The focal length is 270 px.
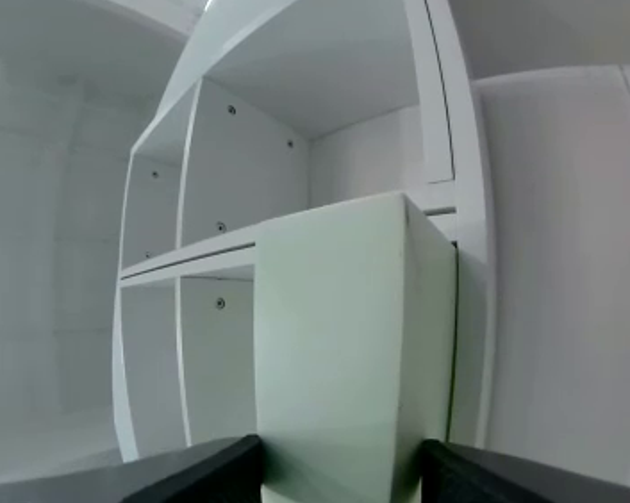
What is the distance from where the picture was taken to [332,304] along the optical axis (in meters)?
0.077

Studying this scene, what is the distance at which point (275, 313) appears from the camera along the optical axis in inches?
3.36

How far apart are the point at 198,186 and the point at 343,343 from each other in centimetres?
33.2

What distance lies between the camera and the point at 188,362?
0.299m

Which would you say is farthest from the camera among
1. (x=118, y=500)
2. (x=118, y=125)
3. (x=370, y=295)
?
(x=118, y=125)

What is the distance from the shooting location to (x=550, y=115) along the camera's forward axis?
285 mm

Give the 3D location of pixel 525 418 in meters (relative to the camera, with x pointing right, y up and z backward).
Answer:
(0.271, -0.202, -0.242)

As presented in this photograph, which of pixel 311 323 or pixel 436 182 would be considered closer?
pixel 311 323

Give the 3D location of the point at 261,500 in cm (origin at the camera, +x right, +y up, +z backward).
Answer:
(-2.3, -9.1, -7.3)

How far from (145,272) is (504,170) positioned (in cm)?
55.8

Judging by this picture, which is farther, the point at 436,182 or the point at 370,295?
the point at 436,182

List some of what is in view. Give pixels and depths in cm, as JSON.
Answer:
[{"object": "box", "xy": [347, 364], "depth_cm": 7.1}]

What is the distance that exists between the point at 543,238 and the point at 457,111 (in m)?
0.251

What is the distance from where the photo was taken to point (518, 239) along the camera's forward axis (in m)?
0.296

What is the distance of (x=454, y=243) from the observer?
0.132 m

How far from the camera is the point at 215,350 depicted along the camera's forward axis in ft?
1.081

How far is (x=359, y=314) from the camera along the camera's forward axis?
0.073m
